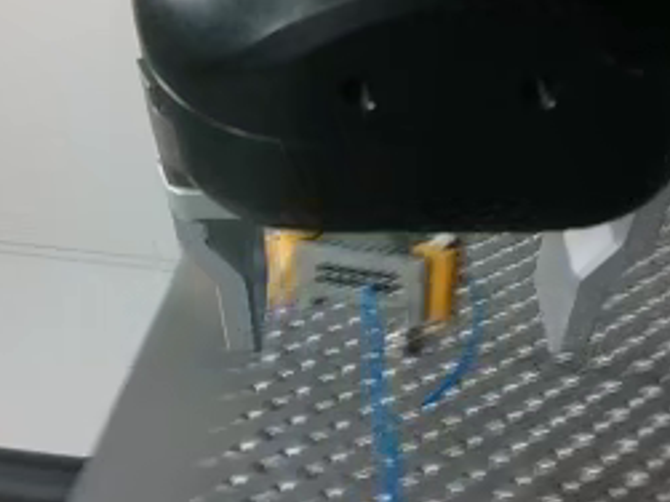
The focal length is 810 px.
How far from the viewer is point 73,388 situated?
1.35 meters

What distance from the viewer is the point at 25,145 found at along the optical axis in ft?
4.97

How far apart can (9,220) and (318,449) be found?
4.653 ft

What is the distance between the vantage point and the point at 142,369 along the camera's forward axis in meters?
0.39

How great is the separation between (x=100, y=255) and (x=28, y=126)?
0.29 meters

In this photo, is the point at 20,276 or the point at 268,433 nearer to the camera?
the point at 268,433

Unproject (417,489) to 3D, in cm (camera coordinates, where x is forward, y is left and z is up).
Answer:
(33.7, -3.5, -10.1)

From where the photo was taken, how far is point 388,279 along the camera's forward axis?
0.986 feet

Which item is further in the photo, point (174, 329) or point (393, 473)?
point (174, 329)

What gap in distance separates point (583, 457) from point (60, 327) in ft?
4.18

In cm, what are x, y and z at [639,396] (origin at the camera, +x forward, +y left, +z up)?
(39.7, -15.0, -7.2)

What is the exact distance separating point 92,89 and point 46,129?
12.9 cm

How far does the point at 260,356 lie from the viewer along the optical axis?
1.321 ft

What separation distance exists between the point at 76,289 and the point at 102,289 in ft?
0.16

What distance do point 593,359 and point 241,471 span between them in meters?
0.20

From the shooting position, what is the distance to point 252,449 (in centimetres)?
35.0

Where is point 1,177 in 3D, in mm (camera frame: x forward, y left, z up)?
(1558, 633, 139)

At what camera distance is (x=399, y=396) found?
38.6 cm

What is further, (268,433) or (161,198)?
(161,198)

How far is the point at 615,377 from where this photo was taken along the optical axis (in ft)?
1.34

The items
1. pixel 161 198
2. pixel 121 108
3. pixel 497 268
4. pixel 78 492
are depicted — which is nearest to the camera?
pixel 78 492

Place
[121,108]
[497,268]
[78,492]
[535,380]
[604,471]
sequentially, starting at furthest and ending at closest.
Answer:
[121,108] → [497,268] → [535,380] → [604,471] → [78,492]

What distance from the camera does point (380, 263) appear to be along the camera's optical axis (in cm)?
29.6
